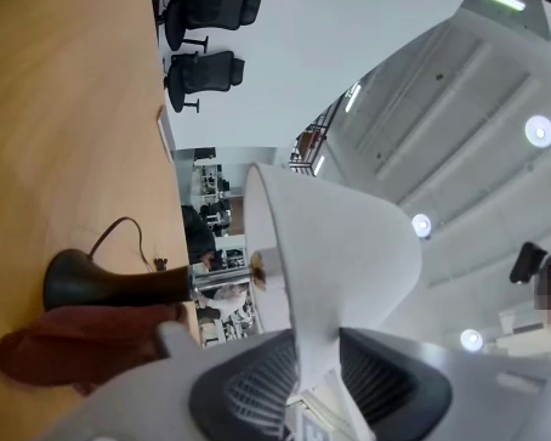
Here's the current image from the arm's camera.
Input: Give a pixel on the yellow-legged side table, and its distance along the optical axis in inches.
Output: not in this picture
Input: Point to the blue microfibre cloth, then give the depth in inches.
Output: not found
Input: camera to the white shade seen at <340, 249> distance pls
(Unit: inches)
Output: 4.2
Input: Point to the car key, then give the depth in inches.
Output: no car key in this image
